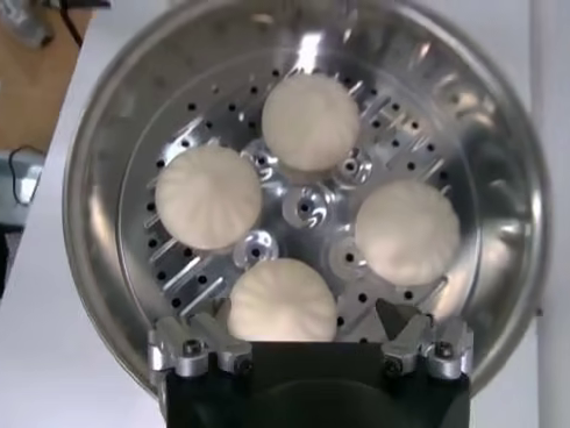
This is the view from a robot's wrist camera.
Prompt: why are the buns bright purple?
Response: they aren't purple, the buns are white or cream coloured.

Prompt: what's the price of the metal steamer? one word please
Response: unknown

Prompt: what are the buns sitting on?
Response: the buns are sitting on a metal steamer tray with holes in it.

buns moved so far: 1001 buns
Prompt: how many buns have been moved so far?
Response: 1001 buns

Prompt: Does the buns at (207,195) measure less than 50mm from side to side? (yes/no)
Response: no

